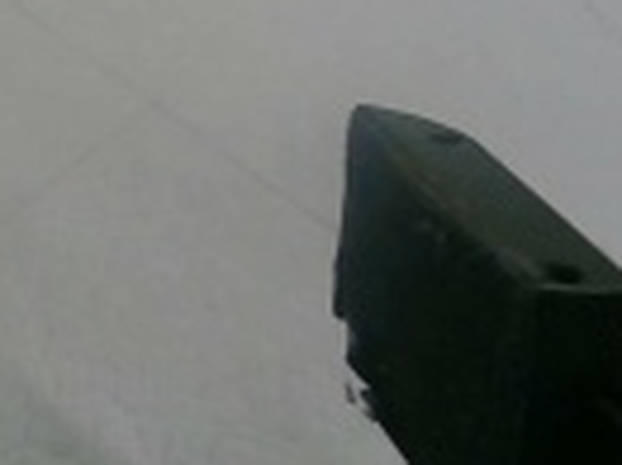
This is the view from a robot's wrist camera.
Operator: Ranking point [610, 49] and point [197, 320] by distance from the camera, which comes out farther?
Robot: point [610, 49]
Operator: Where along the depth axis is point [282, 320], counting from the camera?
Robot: 16.9 cm
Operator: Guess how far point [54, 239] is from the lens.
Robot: 16.7 cm
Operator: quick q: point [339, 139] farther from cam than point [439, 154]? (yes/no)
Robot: yes
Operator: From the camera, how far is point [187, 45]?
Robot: 20.0 cm
